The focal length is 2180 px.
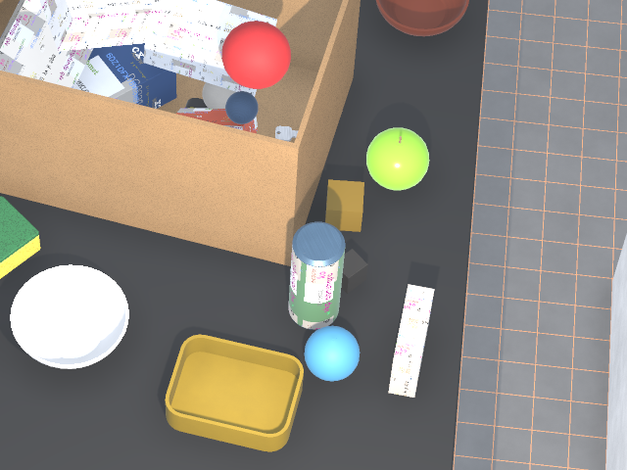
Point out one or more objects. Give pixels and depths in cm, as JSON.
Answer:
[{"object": "ball", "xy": [241, 107], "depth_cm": 226.2}, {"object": "can", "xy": [315, 275], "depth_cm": 218.5}]

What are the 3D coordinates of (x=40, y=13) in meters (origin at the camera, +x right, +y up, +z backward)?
(-0.294, 0.239, -2.351)

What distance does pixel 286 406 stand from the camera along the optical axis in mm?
2228

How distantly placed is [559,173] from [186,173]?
3.714 feet

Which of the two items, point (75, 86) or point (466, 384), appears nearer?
point (75, 86)

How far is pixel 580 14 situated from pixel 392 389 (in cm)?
131.8

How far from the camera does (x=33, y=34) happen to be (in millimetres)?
2334

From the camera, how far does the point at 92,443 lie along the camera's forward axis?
2200 millimetres

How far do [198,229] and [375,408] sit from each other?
27.2 cm

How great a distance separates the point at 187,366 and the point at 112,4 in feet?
1.24

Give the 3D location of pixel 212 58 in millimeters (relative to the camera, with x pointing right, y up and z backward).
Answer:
(-106, 185, -2283)

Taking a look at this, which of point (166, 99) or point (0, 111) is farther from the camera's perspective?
point (166, 99)

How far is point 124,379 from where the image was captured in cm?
224.1

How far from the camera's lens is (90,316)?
89.52 inches

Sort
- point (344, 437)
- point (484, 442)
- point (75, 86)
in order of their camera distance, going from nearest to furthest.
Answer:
1. point (344, 437)
2. point (75, 86)
3. point (484, 442)

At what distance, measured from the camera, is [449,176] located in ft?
7.84

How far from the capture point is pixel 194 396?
7.316ft

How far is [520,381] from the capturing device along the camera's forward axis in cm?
305.3
